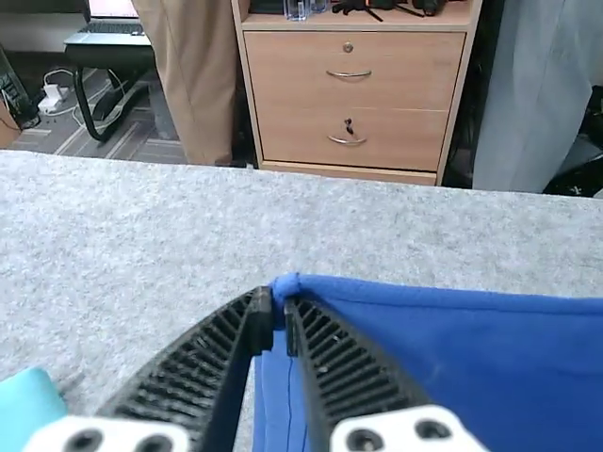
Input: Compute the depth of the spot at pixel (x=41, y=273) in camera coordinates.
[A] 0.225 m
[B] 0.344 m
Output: B
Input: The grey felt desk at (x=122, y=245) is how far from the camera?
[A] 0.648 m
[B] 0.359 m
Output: B
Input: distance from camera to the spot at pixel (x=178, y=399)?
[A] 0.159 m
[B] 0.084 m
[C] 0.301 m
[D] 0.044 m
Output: B
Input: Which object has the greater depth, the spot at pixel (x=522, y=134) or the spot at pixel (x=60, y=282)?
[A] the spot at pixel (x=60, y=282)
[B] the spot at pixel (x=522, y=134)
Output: B
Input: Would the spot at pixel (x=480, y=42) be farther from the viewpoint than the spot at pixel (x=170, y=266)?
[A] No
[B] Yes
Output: B
